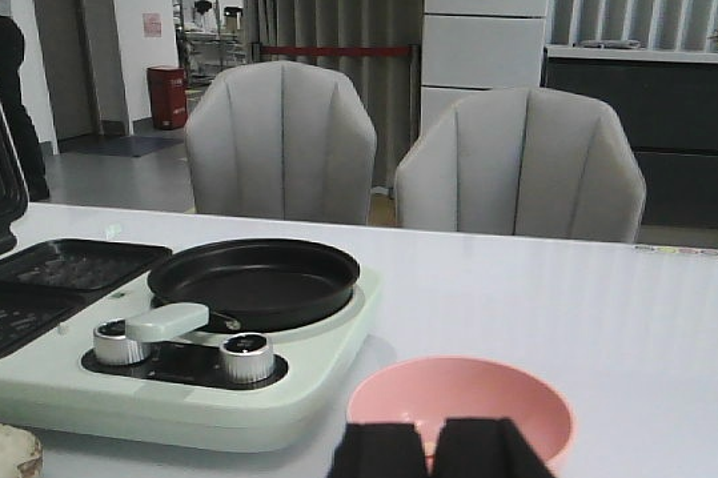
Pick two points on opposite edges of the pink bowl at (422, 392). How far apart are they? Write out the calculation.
Actual span ≈ 13.2 cm
Edge pixels: (348, 405), (570, 410)
Span in the image = √((570 - 348)² + (410 - 405)²) = 222 px
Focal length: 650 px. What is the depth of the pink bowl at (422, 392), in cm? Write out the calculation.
Depth = focal length × actual span / span in the image = 650 × 13.2 / 222 = 38.6 cm
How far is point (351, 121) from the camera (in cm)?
170.8
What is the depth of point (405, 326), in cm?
62.7
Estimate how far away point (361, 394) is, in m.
0.398
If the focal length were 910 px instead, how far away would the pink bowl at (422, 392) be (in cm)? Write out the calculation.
Depth = focal length × actual span / span in the image = 910 × 13.2 / 222 = 54.1 cm
